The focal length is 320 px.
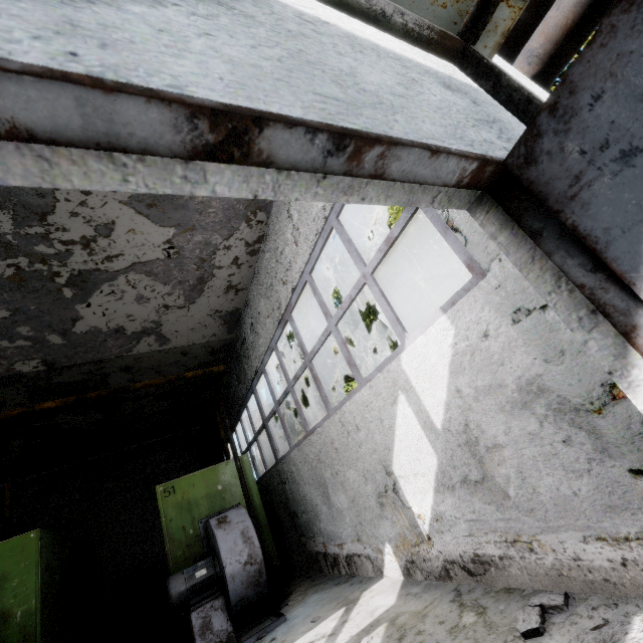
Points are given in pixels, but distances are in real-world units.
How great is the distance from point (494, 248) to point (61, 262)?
7.14m

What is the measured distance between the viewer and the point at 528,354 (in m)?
2.80

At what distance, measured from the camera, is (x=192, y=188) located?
2.28 ft

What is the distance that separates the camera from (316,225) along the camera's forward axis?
215 inches

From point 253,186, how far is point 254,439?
11033 mm

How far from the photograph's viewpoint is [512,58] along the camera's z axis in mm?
3643

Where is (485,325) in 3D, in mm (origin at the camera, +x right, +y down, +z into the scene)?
(1589, 34, 3109)

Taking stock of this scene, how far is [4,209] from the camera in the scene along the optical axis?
4883 millimetres

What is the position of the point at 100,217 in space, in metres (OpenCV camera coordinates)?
(-3.83, -1.81, 5.58)

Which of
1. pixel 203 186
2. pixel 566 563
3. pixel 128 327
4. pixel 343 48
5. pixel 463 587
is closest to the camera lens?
pixel 203 186

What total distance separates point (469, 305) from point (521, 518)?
82.4 inches

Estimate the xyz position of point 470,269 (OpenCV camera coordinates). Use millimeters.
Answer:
(1488, -516, 3207)

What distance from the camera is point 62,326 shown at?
289 inches

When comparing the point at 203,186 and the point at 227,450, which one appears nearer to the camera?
the point at 203,186

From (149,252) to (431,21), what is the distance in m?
6.62

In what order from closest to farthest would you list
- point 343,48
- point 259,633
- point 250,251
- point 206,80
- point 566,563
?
point 206,80 → point 343,48 → point 566,563 → point 259,633 → point 250,251

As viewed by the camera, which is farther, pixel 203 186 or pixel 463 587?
pixel 463 587

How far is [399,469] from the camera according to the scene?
178 inches

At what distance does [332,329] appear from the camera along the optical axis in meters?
5.59

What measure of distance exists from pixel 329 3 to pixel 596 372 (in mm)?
2832

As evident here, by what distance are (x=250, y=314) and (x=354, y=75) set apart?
27.7 feet

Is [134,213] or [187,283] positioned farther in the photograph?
[187,283]

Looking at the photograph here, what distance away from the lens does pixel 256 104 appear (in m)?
0.62
